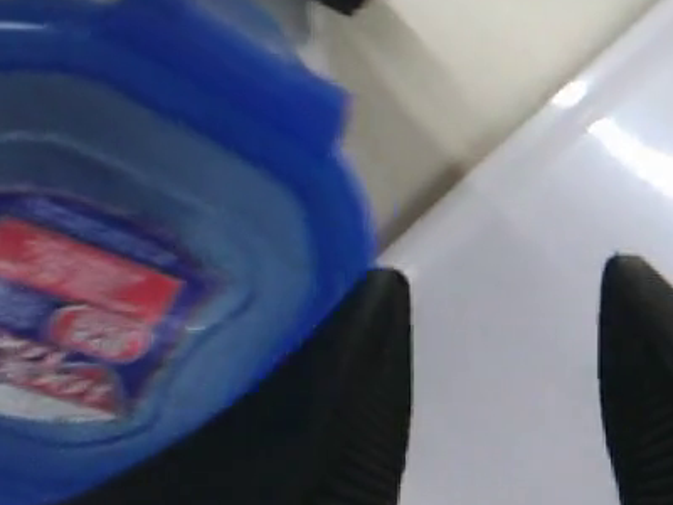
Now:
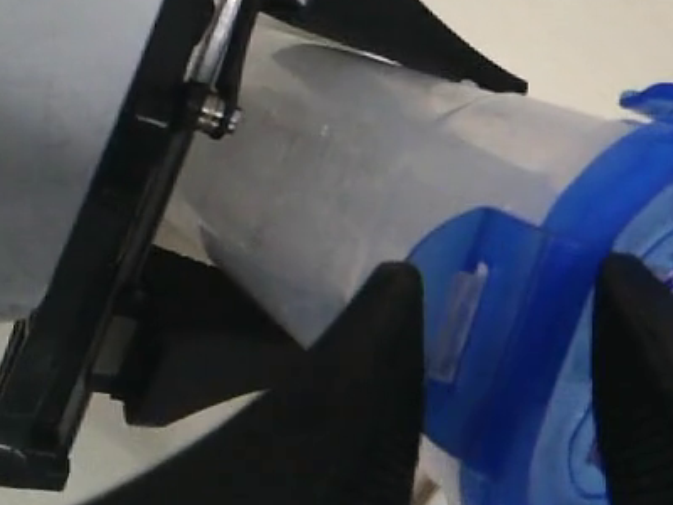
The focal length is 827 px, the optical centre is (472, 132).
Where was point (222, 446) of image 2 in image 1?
on the gripper
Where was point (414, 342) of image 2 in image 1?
on the gripper
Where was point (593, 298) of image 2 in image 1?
on the gripper
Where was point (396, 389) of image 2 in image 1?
on the gripper
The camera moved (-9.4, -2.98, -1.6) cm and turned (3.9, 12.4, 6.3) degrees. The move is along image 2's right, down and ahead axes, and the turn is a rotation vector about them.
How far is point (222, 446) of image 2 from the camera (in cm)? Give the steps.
In image 1: it moves with the camera, so can't triangulate
Estimated depth ≈ 7.0 cm
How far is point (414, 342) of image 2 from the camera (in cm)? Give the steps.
In image 1: it moves with the camera, so can't triangulate
Estimated depth ≈ 10.4 cm
